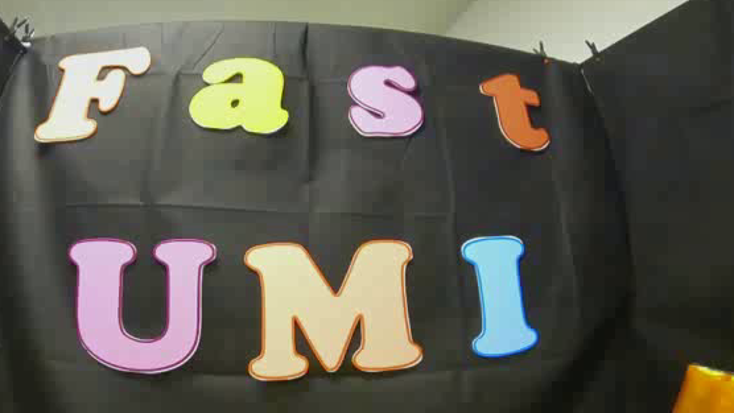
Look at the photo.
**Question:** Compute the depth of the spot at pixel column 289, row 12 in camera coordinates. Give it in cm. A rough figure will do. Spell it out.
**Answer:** two hundred twelve centimetres

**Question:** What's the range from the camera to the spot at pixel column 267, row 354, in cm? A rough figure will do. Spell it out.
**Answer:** sixty-nine centimetres

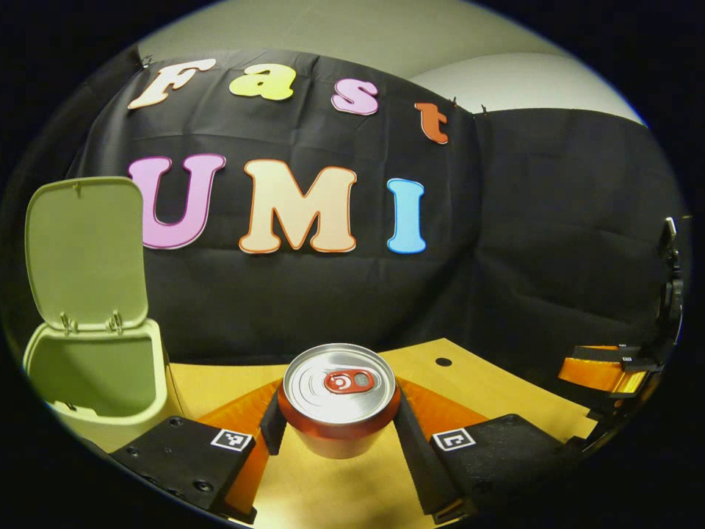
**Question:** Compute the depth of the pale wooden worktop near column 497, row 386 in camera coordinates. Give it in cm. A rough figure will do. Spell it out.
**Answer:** forty-four centimetres

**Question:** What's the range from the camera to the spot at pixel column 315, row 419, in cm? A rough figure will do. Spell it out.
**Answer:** nine centimetres

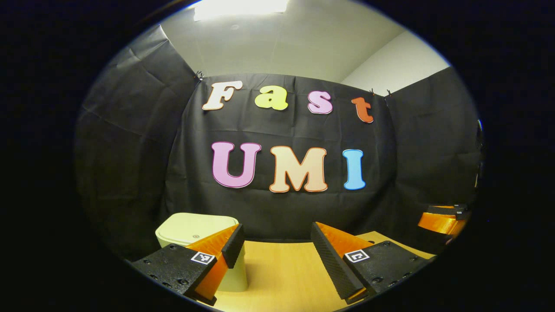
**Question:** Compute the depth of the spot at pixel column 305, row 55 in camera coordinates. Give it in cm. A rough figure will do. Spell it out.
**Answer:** one hundred forty-seven centimetres

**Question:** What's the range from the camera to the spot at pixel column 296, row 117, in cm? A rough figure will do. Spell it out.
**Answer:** eighty-four centimetres

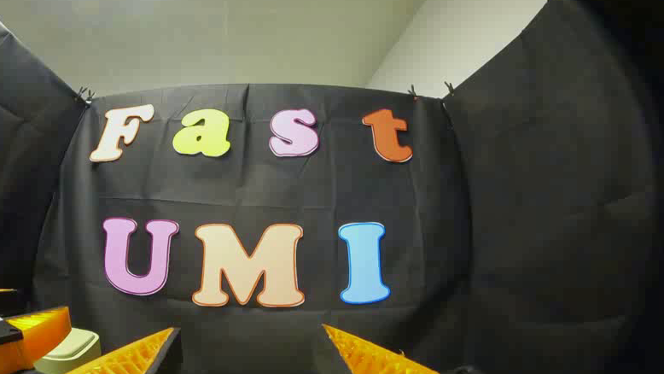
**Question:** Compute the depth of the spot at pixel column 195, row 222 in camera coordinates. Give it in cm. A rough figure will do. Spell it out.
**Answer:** eighty-five centimetres

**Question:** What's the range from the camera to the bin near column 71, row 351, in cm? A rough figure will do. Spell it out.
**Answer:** twenty-four centimetres

